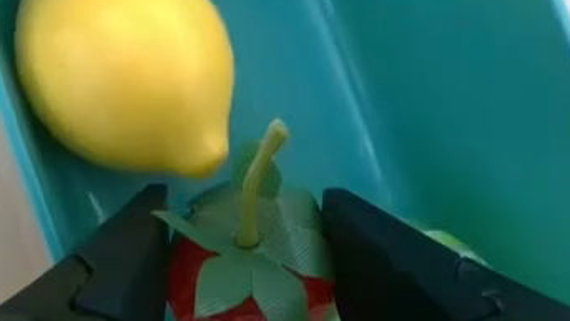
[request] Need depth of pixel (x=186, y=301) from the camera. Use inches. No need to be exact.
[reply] Roughly 4 inches.
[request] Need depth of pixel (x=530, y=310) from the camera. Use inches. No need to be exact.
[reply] Roughly 3 inches.
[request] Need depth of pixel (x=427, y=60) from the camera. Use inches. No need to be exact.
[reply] Roughly 5 inches.
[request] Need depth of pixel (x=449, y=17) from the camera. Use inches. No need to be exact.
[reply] Roughly 5 inches.
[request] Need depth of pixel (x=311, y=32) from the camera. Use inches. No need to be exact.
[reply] Roughly 6 inches.
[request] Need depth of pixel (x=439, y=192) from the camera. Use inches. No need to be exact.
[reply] Roughly 6 inches.
